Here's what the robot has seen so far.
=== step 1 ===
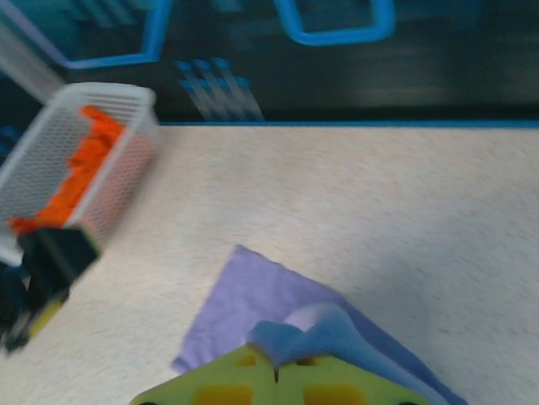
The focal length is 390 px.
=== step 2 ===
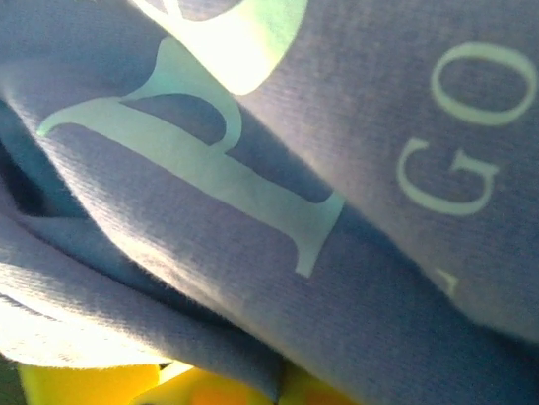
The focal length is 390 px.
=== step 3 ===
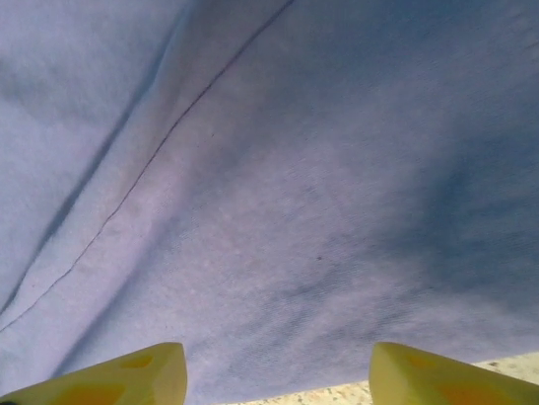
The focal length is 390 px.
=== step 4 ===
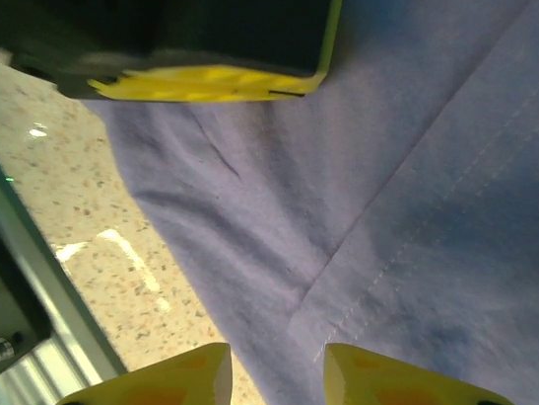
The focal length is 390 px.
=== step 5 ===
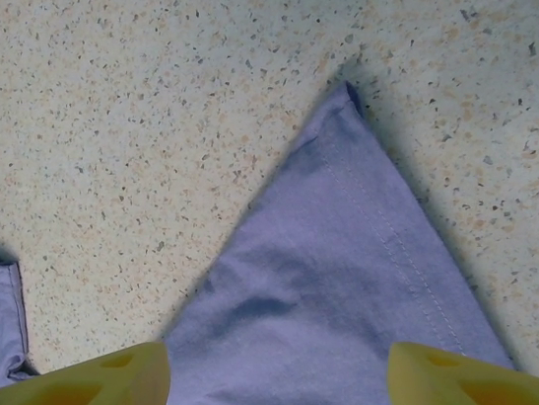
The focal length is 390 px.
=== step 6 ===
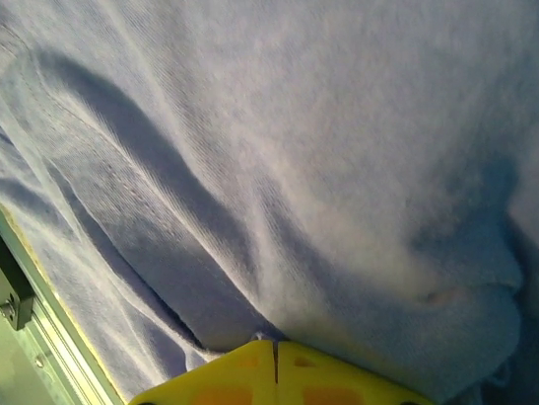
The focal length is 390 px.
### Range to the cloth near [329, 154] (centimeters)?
7.6

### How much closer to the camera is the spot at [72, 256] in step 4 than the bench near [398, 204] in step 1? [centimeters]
32.8

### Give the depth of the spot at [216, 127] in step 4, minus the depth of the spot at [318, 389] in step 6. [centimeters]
7.7

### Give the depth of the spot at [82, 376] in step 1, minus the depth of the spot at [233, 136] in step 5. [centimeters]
37.1

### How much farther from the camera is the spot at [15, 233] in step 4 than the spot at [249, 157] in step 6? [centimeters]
11.9

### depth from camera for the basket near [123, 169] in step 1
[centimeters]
65.9

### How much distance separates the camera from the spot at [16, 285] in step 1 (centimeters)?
29.9

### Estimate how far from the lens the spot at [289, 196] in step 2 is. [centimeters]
6.3

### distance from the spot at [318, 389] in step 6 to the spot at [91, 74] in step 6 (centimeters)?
10.8

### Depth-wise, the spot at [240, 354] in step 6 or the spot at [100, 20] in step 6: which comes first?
spot at [240, 354] in step 6

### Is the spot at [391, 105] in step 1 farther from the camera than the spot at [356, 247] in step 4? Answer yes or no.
Yes

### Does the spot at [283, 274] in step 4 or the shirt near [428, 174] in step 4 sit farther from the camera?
spot at [283, 274] in step 4

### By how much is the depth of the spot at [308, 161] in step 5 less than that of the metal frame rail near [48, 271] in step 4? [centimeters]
2.7

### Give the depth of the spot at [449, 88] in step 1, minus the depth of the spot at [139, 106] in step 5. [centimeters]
30.1

